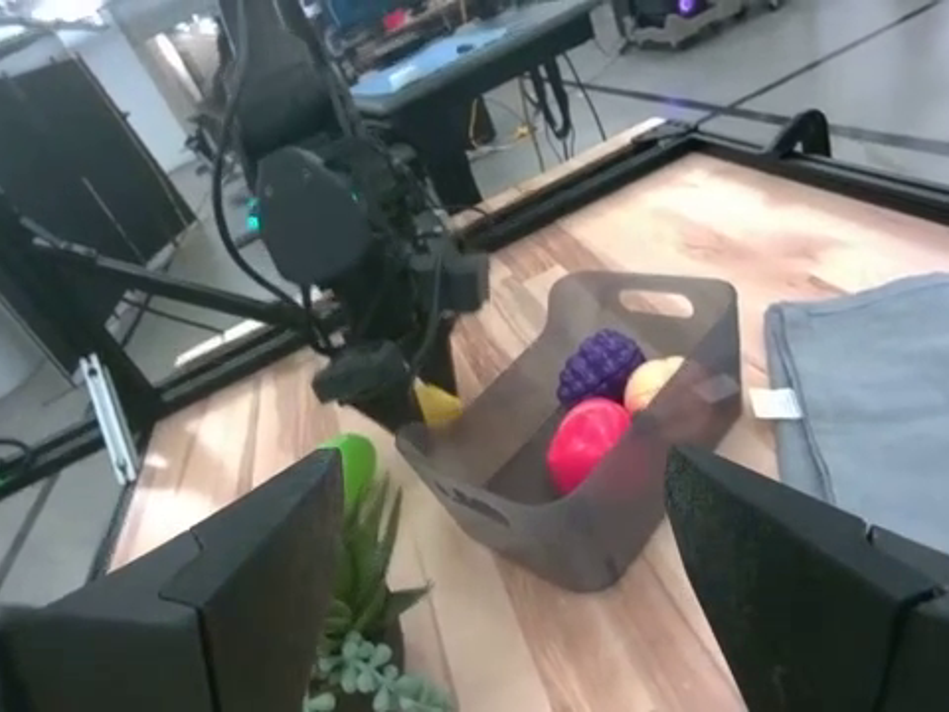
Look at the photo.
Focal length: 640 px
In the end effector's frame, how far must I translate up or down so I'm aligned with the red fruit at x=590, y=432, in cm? The up/down move of the end effector in its own frame that lines it up with the red fruit at x=590, y=432 is 11.5 cm down.
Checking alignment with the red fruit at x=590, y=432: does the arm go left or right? The red fruit at x=590, y=432? right.
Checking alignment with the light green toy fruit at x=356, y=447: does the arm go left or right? The light green toy fruit at x=356, y=447? left.
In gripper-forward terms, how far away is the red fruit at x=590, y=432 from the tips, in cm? Roughly 23.7 cm.
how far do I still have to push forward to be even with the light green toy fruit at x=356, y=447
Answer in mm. Around 330 mm to go.
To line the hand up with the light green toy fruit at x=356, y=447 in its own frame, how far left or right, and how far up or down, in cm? You'd move 7.7 cm to the left and 17.6 cm down.
